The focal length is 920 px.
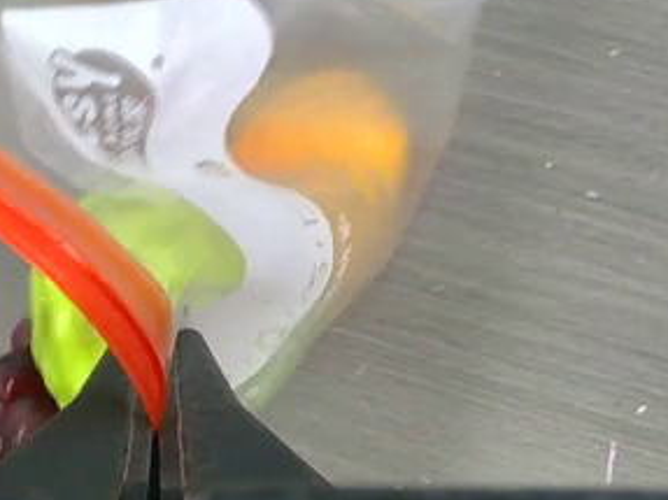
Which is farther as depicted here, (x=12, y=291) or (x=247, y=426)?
(x=12, y=291)

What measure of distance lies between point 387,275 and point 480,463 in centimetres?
8.7

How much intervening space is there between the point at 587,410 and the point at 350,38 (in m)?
0.189

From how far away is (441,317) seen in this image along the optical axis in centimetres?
40.4

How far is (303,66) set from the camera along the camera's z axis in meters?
0.415

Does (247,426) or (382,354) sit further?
(382,354)

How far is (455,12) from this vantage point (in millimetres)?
424

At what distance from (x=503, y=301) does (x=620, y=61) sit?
117 millimetres

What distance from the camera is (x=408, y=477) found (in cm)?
39.4

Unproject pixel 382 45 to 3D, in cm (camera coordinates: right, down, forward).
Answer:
(2.1, -9.2, 41.9)

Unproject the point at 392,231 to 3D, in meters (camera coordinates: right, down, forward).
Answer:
(0.024, -0.008, 0.404)

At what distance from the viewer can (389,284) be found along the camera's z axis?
0.407 m

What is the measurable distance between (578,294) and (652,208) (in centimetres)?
4.8

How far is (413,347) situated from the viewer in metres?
0.402

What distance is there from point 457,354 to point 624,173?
0.345 feet

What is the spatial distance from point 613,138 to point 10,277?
0.273m

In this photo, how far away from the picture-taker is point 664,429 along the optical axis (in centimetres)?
39.8

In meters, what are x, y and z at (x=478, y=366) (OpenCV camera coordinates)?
(0.059, 0.049, 0.401)

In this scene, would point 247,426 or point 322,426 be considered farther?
point 322,426

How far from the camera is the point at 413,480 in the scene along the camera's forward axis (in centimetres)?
39.4

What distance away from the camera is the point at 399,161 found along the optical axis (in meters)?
0.408
